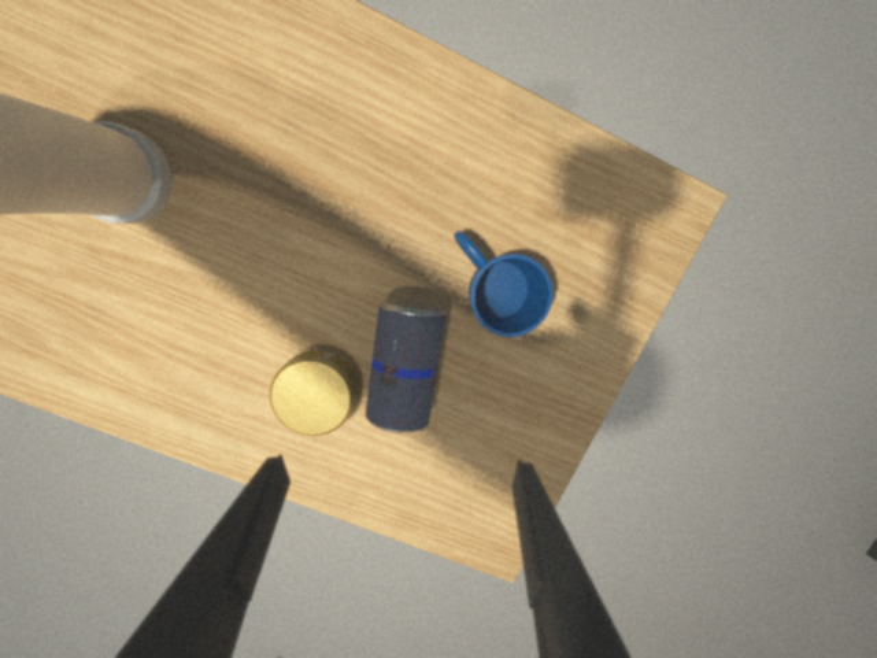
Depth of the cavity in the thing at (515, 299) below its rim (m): 0.059 m
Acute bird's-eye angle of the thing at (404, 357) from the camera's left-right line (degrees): 81 deg
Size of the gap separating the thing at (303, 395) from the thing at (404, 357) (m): 0.013 m
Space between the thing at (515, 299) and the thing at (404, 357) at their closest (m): 0.025 m
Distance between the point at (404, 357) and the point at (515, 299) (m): 0.137 m
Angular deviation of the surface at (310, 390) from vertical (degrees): 90 deg
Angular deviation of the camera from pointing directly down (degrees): 11 deg
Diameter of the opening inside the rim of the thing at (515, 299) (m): 0.068 m
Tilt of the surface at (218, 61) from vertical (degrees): 90 deg
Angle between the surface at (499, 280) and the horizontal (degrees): 0 deg
